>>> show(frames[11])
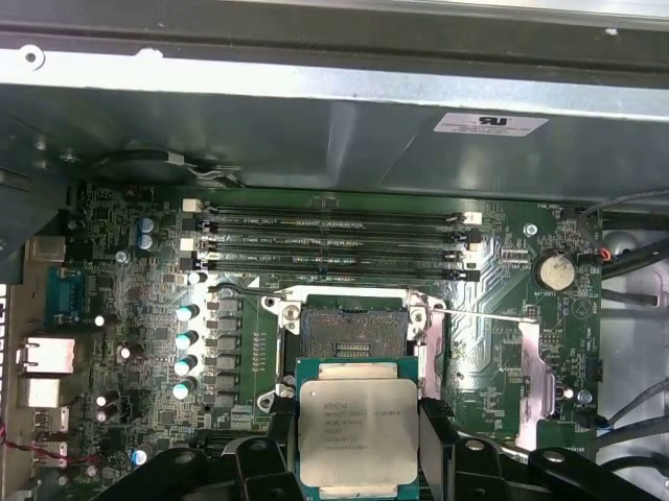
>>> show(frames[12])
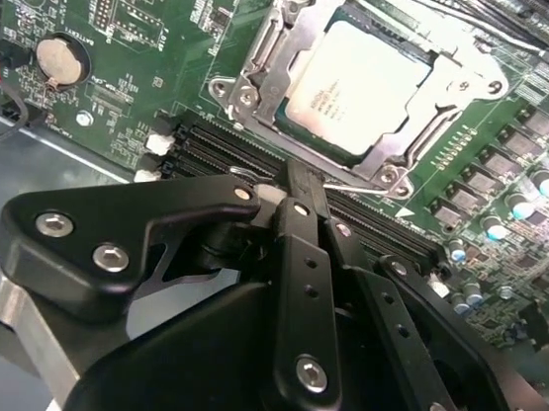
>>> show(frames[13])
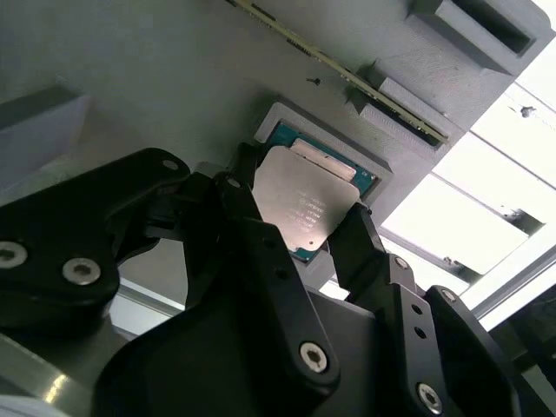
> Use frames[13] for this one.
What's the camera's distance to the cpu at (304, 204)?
~14.8 cm.
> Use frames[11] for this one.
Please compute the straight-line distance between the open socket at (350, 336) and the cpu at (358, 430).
~8.3 cm.
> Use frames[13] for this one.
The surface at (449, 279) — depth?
~19.2 cm.
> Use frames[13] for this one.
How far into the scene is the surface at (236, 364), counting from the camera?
~6.5 cm.
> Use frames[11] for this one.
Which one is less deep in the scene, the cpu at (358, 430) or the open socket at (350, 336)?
The cpu.
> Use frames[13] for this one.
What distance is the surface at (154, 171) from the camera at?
~10.0 cm.
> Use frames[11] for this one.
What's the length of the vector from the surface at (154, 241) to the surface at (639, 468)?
~31.9 cm.
